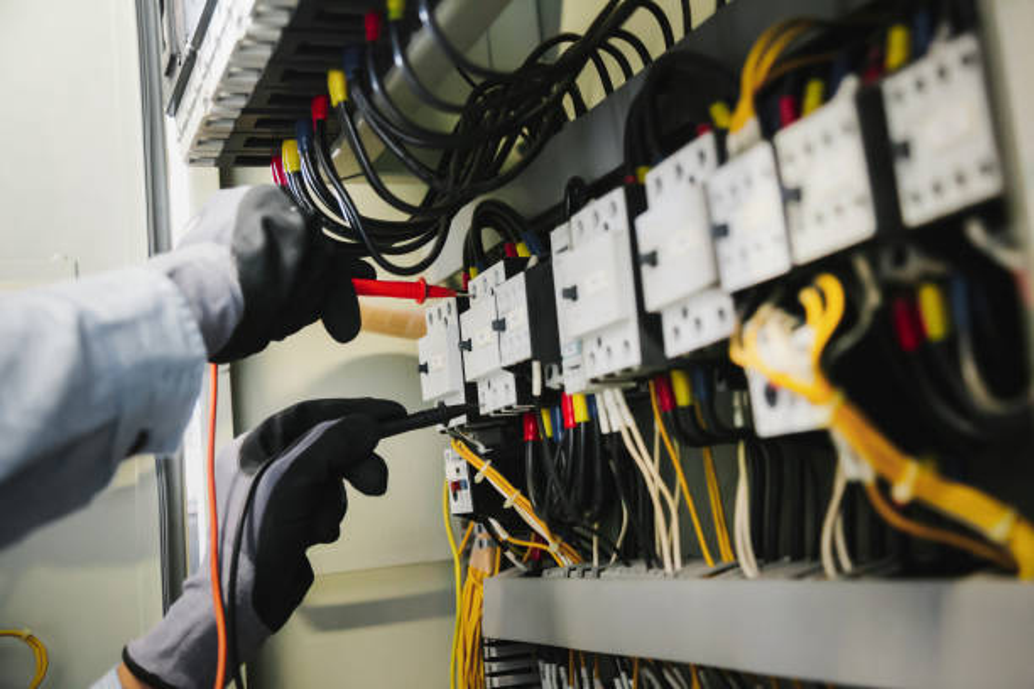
[request] Before the grasp: does the black work glove at (262, 274) fit within a 8 cm grip aperture?
(A) No
(B) Yes
[reply] A
[request] what depth is the black work glove at (262, 274) at
(A) 97 cm
(B) 60 cm
[reply] A
